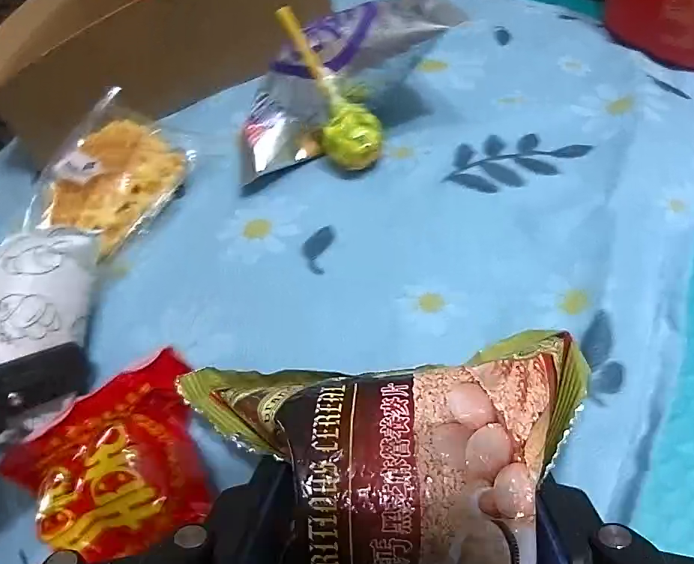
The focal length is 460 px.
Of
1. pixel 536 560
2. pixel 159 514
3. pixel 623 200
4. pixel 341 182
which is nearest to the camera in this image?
pixel 536 560

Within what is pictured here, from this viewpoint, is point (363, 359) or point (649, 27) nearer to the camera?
point (363, 359)

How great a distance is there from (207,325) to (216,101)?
0.168 m

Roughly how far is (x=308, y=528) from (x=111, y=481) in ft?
0.203

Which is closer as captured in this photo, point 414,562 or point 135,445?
point 414,562

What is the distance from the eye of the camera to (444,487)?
0.079 metres

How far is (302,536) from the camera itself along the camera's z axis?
0.266ft

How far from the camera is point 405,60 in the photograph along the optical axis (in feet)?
0.561

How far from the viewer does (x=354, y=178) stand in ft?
0.635

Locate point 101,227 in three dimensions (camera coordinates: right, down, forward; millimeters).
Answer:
(-115, -27, 193)

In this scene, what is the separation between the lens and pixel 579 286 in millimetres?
134

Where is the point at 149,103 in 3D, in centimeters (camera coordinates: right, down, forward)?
(-13.0, -11.7, 26.6)

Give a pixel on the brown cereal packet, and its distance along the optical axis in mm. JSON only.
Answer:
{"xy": [414, 472], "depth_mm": 81}

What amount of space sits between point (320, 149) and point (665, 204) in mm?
149

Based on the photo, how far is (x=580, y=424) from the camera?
106 millimetres

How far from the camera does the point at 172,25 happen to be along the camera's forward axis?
0.743 feet

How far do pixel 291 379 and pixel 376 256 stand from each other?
0.225 ft

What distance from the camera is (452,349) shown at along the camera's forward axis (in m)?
0.138
